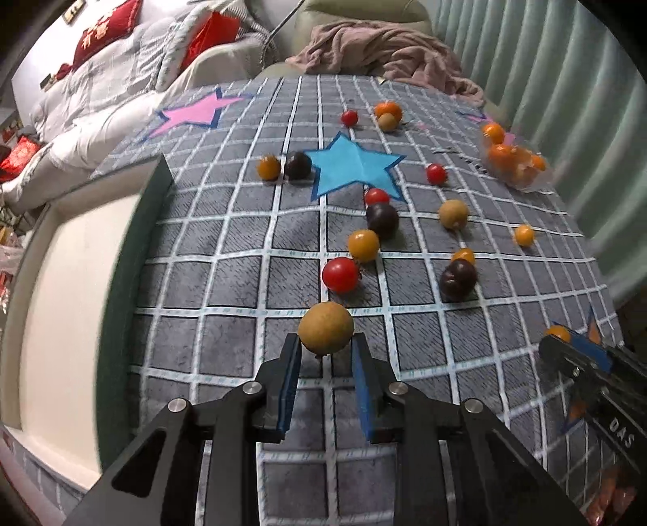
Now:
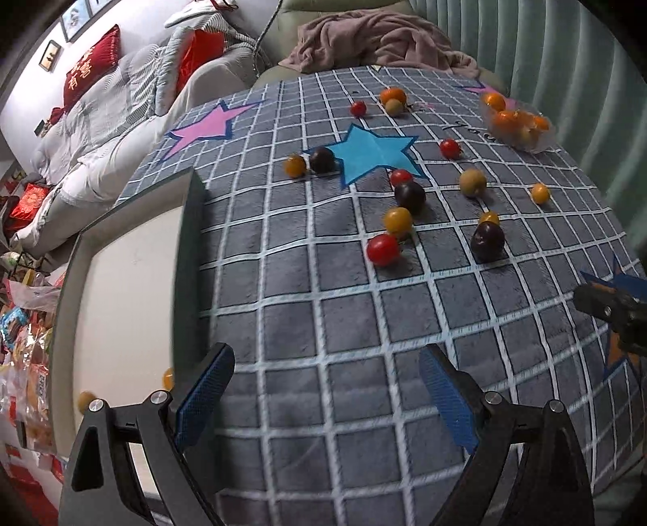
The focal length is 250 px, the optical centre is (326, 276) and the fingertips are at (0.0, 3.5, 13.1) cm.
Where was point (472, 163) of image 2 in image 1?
[458, 193]
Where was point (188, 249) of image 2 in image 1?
[136, 242]
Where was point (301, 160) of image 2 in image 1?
[276, 162]
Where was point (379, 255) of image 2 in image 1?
[336, 279]
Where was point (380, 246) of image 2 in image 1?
[337, 269]
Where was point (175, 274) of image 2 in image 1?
[115, 266]
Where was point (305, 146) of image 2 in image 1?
[286, 148]
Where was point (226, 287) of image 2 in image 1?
[173, 287]
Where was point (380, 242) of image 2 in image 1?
[339, 266]
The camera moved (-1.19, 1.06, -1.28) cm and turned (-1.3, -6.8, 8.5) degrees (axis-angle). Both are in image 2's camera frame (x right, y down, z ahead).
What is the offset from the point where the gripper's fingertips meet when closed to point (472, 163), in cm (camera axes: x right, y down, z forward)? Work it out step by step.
In image 1: (458, 193)
Lens distortion: too large to triangulate
Depth by eye ≈ 21.8 cm
Right of the camera ≈ 16.0 cm
Down from the camera ≈ -12.4 cm
Offset = (right, down, depth) − fingertips = (16.0, -12.4, 21.8) − (0.0, 3.5, 13.1) = (16.0, -15.9, 8.7) cm
Is that point where the fingertips would close? no
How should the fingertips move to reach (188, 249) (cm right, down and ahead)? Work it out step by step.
In image 1: (136, 242)
Lens distortion: too large to triangulate
Depth by eye ≈ 18.5 cm
Right of the camera ≈ -11.5 cm
Down from the camera ≈ -2.3 cm
Offset = (right, down, depth) − fingertips = (-11.5, -2.3, 18.5) − (0.0, 3.5, 13.1) = (-11.5, -5.8, 5.4) cm
Is that point where the fingertips would close? no
